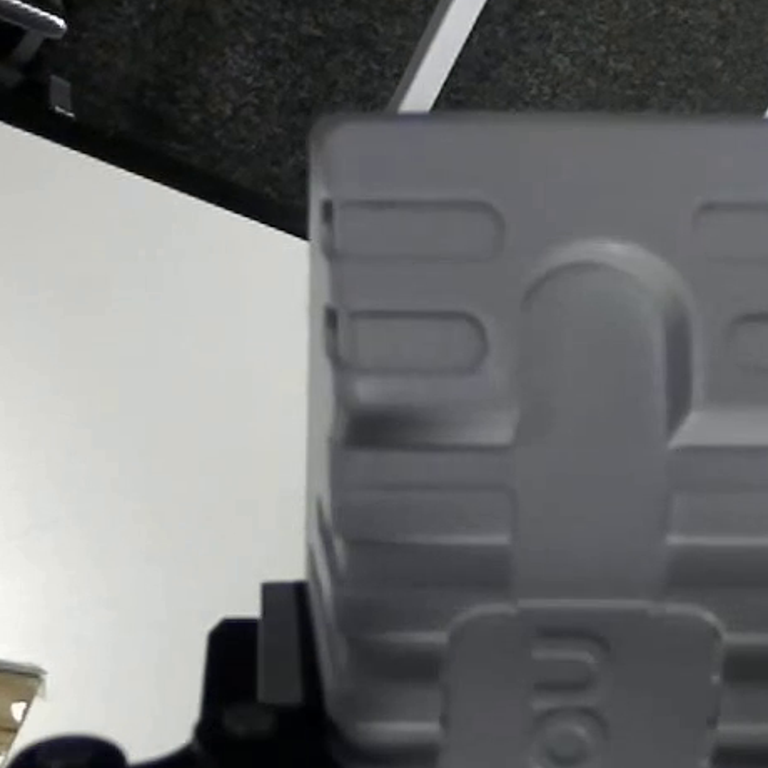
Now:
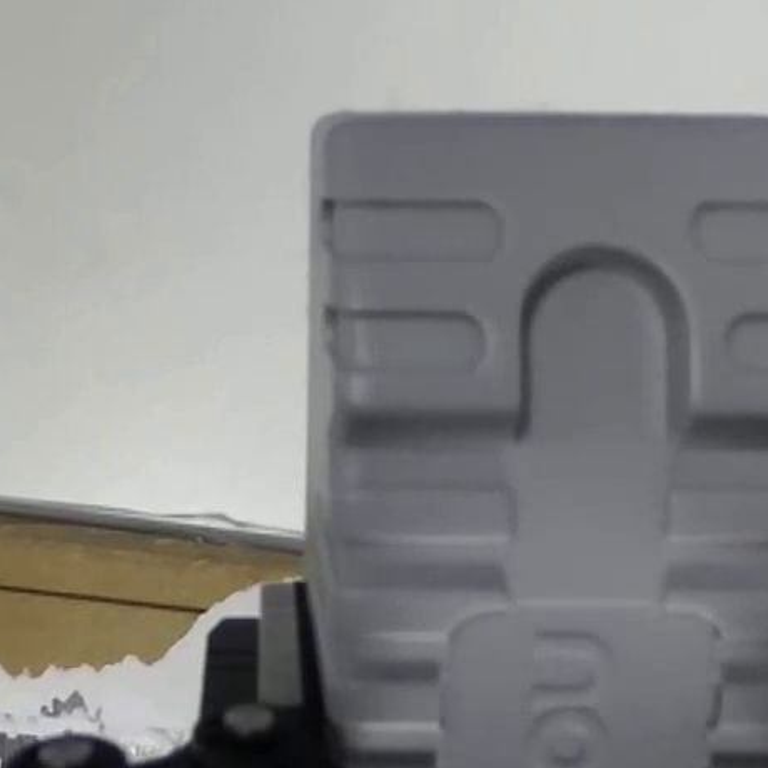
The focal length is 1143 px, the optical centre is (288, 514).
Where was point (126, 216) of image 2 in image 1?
out of view
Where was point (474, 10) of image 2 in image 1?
[118, 265]
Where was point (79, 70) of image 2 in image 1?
out of view
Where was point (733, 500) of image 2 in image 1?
moved
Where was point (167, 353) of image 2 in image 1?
out of view
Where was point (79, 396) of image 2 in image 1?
out of view
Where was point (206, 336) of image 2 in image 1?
out of view
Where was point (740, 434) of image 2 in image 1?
moved
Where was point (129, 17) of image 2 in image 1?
out of view
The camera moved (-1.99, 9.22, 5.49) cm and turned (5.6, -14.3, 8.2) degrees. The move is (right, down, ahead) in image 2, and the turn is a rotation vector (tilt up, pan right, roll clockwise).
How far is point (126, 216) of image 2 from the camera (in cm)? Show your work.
In image 1: out of view, so can't triangulate
Depth ~ 31.3 cm
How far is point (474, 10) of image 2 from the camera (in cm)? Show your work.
In image 1: (118, 265)
Lens distortion: small
With the camera's turn undone = (118, 265) rotated by (-5.6, 14.3, -8.2) degrees = (379, 388)
Parallax in y = 388 - 10 = 378 px
Pixels from centre = 388 - 514 = -126 px
Depth = (focal length * move down - pixels from centre * move ahead) / parallax = (1143 * 9.22 - (-126) * 5.49) / 378 = (10538.46 - (-691.74)) / 378 = 11230.2 / 378 = 29.7 cm
